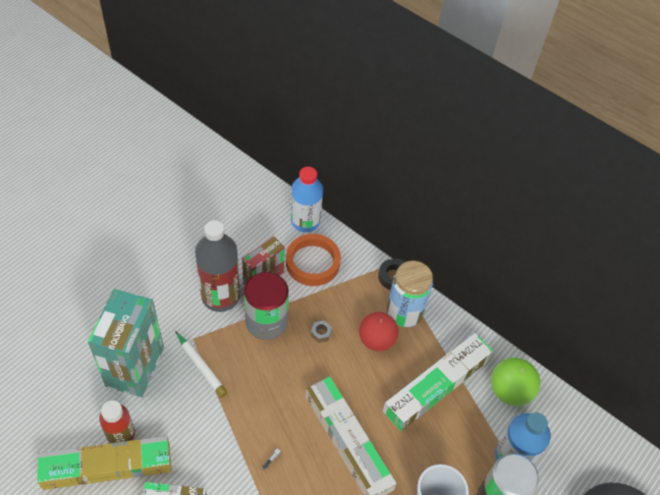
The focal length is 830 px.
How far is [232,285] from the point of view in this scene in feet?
4.58

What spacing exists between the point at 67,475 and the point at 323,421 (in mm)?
402

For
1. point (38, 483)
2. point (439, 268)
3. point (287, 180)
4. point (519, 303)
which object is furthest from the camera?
point (287, 180)

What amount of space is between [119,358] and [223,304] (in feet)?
0.79

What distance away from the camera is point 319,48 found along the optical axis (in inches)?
66.19

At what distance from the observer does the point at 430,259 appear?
1.90 meters

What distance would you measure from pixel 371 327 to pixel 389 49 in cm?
53.0

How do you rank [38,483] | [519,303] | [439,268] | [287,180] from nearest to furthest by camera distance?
[38,483] → [519,303] → [439,268] → [287,180]

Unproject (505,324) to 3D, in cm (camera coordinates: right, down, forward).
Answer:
(39.3, 17.3, 186.8)

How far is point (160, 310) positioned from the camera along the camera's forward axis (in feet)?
4.73

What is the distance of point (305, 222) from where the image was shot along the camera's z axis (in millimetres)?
1529

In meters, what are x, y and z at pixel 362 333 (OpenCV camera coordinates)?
(0.055, 0.145, 1.391)

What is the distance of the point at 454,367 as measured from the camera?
1372mm

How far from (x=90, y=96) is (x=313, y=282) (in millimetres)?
653

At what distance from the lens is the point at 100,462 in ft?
4.09

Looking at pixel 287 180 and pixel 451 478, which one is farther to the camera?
pixel 287 180

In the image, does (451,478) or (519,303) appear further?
(519,303)

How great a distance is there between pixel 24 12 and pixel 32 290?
0.75 meters

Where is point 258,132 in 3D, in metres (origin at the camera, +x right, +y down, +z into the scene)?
(-0.178, -0.288, 2.055)

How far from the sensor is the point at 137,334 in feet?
4.06

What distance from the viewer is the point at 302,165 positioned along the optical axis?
6.621 ft

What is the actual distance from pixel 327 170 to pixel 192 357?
71.7 cm
